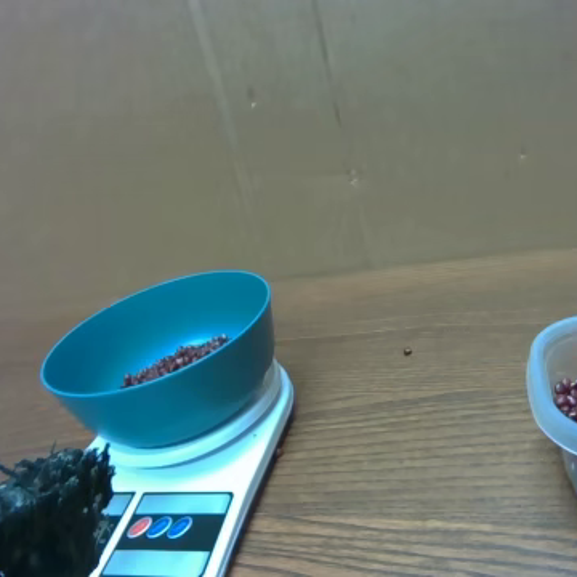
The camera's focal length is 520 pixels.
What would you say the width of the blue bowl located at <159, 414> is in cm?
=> ~13.7 cm
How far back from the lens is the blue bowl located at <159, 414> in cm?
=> ~32.3 cm
